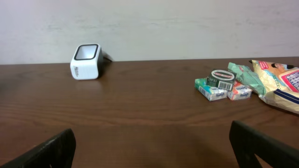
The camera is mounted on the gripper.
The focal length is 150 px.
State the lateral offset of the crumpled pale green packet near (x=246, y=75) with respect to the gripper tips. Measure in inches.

Approximately 9.8 in right.

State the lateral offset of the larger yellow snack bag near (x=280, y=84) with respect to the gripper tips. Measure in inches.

Approximately 12.8 in right.

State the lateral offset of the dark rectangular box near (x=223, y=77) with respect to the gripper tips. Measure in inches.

Approximately 7.4 in right.

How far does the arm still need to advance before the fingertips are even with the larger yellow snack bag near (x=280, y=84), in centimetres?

Looks like 26.6 cm.

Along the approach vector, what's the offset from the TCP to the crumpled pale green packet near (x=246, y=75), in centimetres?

28.9 cm more.

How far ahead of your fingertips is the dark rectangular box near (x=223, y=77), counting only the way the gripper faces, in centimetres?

That'd be 28.1 cm.

